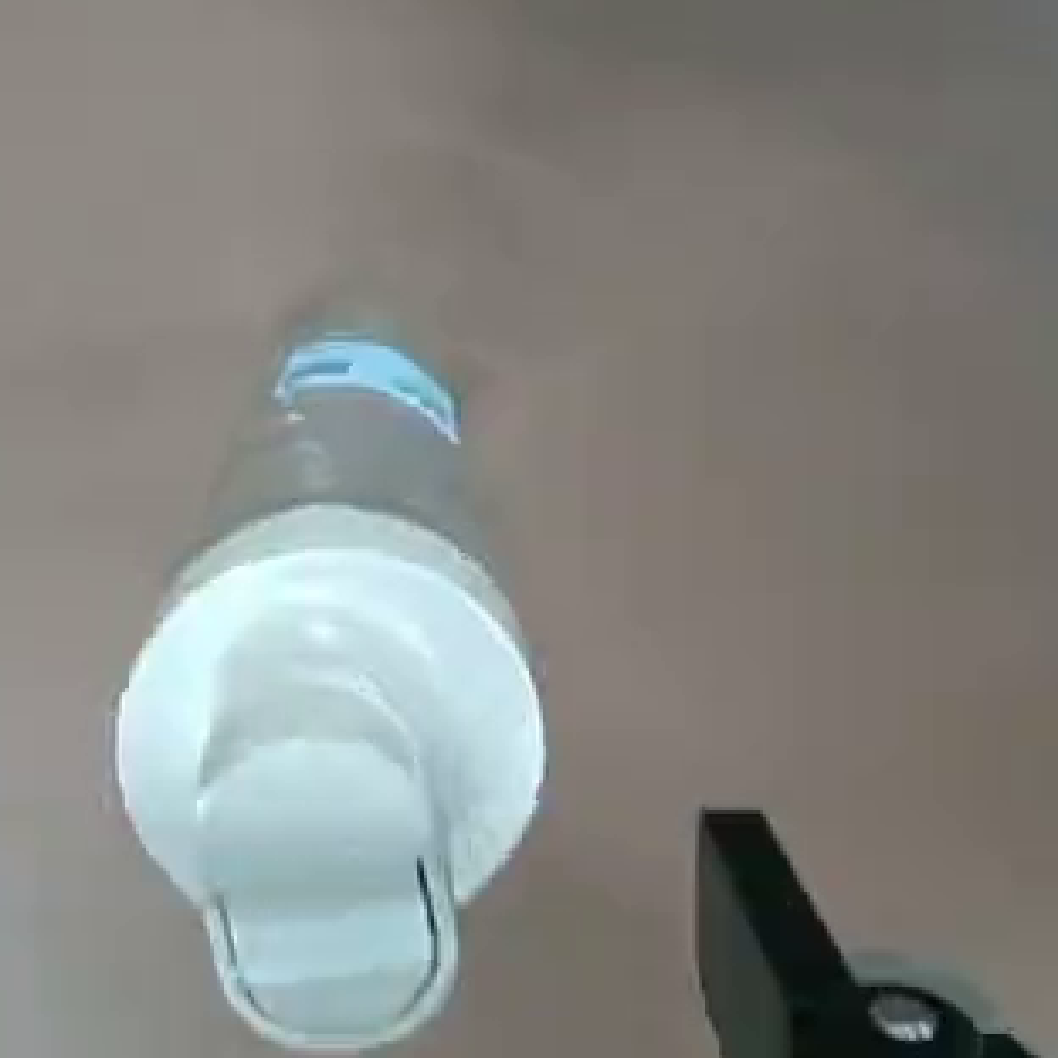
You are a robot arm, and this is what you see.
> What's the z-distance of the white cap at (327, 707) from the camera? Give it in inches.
About 5.9 inches.
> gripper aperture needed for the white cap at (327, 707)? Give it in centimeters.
5.8 centimeters or so.
